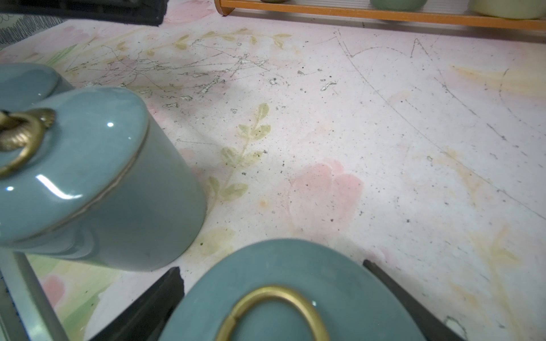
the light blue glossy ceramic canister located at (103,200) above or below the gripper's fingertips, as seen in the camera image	Above.
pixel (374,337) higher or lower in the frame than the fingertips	Lower.
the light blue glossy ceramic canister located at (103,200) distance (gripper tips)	3 inches.
